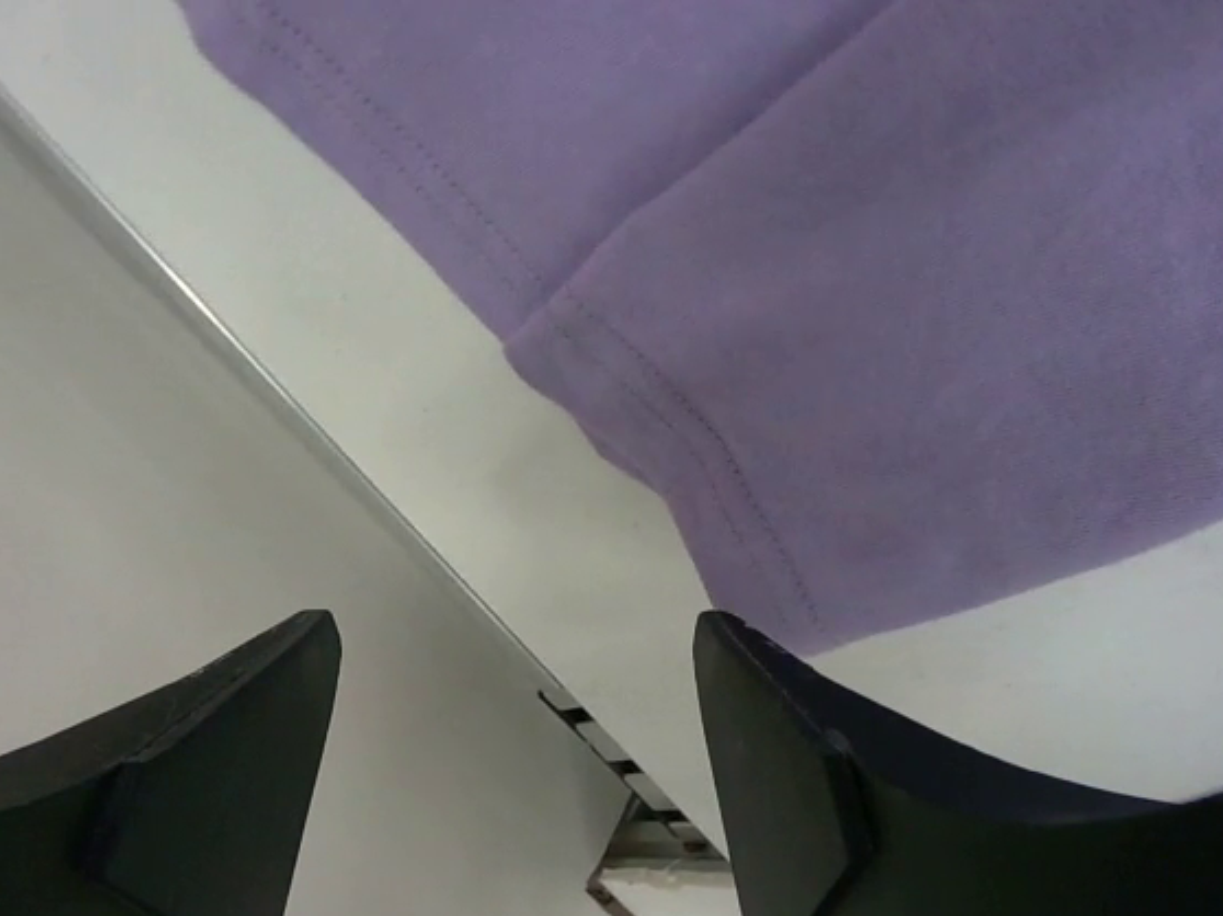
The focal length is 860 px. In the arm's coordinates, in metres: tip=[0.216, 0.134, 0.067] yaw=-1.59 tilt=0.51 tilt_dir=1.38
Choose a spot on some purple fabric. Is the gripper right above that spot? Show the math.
Purple fabric: pixel (877, 275)
Going straight down, the gripper lands at: (635, 459)
Offset right in the picture ~ 0.037 m
Offset up in the picture ~ 0.050 m
Picture right, in the arm's axes = (cos(yaw), sin(yaw)) = (cos(-1.59), sin(-1.59)) = (-0.019, -1.000)
Picture up, in the arm's axes = (-sin(yaw), cos(yaw)) = (1.000, -0.019)
Move = offset right * picture right + offset up * picture up = 0.037 * (-0.019, -1.000) + 0.050 * (1.000, -0.019) = (0.049, -0.038) m
Target = tip + move = (0.216, 0.134) + (0.049, -0.038) = (0.265, 0.096) m
Length of the move = sqrt(0.049**2 + (-0.038)**2) = 0.062 m
Lined up (within 0.02 m)? 0.062 >= 0.02, so no
